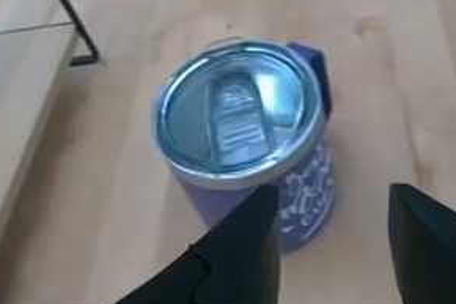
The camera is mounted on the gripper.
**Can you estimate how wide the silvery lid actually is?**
roughly 3.8 inches

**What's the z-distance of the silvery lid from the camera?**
roughly 11.5 inches

